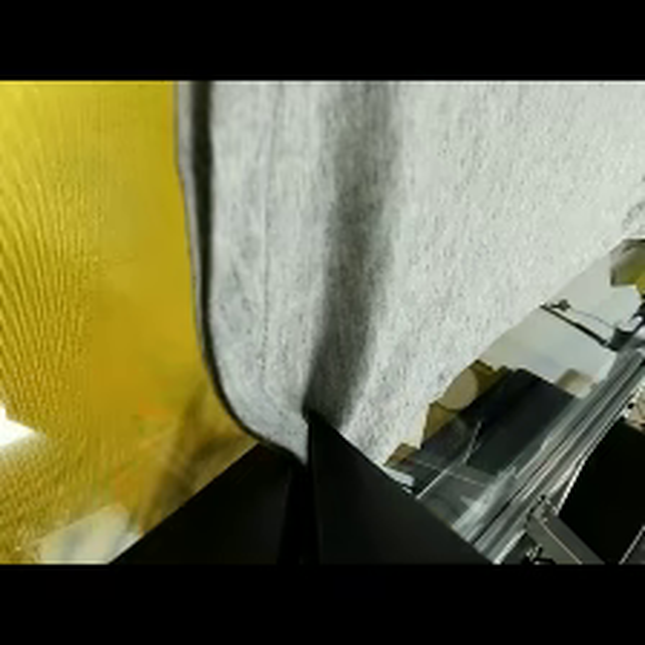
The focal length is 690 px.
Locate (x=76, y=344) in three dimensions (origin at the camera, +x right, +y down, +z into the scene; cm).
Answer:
(-4.5, 0.2, 14.0)

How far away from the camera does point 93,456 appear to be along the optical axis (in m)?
0.16

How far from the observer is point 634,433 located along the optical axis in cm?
68.3

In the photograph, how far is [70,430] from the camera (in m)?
0.15

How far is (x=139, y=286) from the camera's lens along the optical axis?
0.14m

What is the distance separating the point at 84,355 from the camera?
143 mm

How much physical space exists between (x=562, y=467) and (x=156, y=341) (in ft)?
1.78

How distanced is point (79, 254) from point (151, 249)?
0.02m

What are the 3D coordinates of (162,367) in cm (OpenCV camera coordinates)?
(-3.2, 0.8, 16.3)

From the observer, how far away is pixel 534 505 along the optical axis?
56.5 centimetres

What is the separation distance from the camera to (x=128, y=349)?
0.15 meters

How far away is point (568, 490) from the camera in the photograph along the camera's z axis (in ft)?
2.23

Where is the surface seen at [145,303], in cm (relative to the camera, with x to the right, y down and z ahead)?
(-3.3, -0.6, 14.8)

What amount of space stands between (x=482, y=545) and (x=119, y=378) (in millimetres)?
435

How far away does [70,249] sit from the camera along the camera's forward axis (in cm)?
12.7
